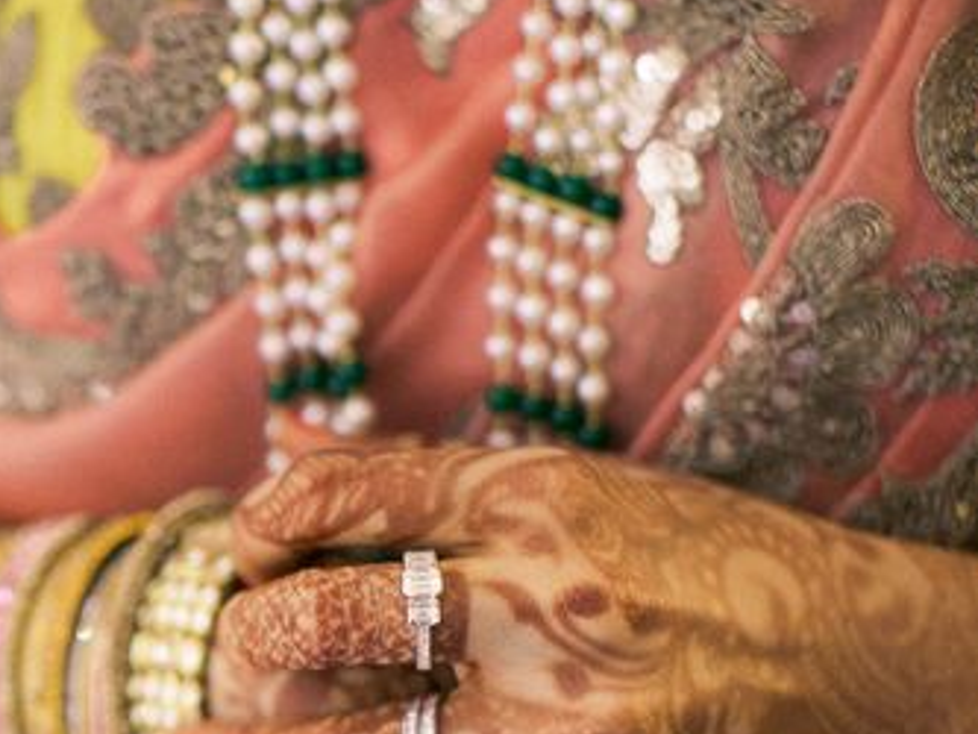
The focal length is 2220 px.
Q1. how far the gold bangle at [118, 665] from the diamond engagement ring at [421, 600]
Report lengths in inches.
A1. Roughly 3.0 inches

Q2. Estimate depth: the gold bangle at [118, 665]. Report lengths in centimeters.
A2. Roughly 42.8 centimeters

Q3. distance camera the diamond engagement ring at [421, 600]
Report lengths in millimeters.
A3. Roughly 376 millimeters

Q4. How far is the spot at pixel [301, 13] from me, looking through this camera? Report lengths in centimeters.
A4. Roughly 41.6 centimeters

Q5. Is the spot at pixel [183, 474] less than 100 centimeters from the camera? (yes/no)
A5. Yes

